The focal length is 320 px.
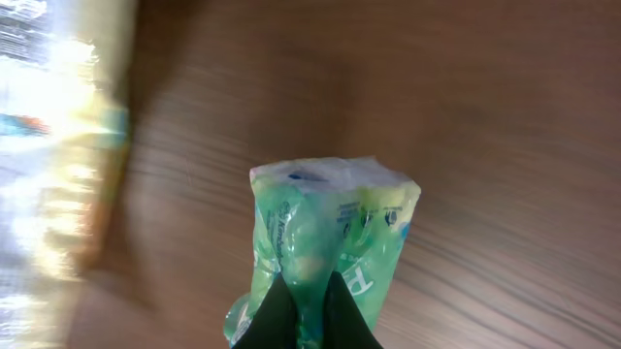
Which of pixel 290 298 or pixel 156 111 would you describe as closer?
pixel 290 298

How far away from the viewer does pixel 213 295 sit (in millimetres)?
171

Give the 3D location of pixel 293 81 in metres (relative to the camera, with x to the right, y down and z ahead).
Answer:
(-0.006, -0.039, 0.133)

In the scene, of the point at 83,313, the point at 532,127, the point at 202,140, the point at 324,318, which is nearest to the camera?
the point at 324,318

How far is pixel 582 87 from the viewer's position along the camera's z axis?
11.5cm

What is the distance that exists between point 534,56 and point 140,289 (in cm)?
22.0

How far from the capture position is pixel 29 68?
135mm

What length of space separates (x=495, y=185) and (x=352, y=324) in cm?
9.9

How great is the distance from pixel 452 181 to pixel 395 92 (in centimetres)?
4.5

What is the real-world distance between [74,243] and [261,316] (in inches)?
5.72

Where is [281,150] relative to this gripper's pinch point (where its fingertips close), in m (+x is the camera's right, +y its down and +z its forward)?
(-0.011, -0.045, 0.047)

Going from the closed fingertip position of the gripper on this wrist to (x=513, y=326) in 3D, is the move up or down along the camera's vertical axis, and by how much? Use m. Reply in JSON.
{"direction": "down", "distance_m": 0.036}

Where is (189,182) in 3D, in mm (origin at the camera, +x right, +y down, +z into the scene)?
(-58, 5, 155)

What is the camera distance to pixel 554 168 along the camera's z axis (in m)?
0.12

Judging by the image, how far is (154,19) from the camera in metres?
0.14

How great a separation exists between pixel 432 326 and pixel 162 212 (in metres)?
0.15

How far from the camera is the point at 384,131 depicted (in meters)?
0.13

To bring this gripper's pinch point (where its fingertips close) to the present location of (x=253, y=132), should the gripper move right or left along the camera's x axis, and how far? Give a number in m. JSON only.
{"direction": "left", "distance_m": 0.024}

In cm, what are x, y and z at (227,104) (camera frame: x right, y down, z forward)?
(-3.6, -3.1, 14.0)

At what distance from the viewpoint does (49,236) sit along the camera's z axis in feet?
0.52

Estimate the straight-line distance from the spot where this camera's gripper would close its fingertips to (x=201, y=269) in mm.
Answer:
94

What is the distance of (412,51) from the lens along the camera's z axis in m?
0.12

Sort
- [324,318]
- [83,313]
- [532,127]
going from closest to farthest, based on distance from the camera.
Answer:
[324,318] → [532,127] → [83,313]

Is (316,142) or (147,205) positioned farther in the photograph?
(147,205)

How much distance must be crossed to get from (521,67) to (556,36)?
0.047 ft

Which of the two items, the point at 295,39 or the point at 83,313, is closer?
the point at 295,39

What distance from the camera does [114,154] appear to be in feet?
0.51
